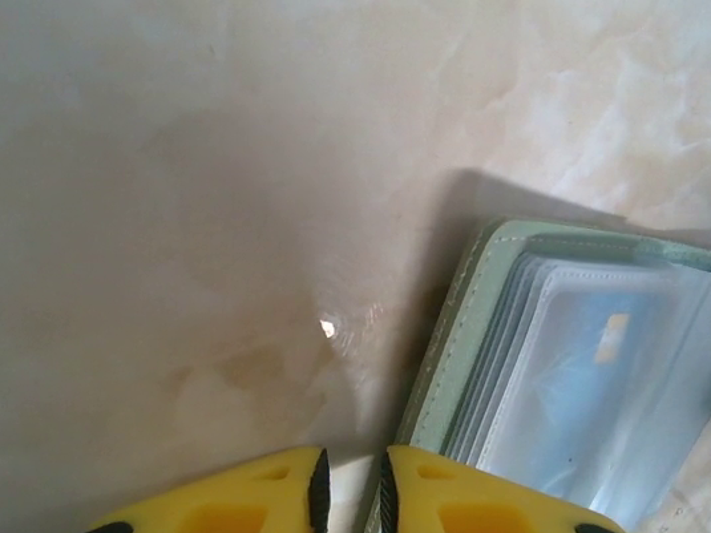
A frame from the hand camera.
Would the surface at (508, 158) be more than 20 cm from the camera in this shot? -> no
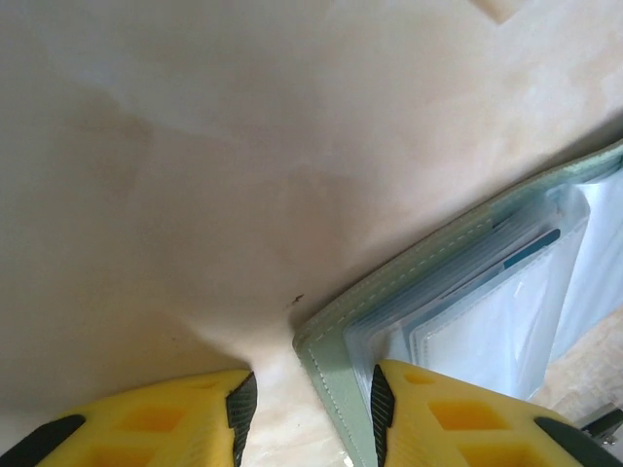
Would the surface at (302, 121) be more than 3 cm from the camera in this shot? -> yes
